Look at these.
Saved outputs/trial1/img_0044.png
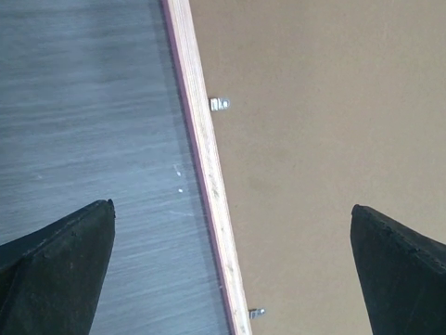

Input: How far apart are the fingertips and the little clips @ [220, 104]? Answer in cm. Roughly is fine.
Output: 18 centimetres.
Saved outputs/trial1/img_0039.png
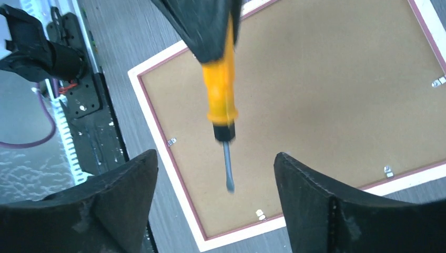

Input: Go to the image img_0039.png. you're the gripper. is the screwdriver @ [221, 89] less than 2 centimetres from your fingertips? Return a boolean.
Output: False
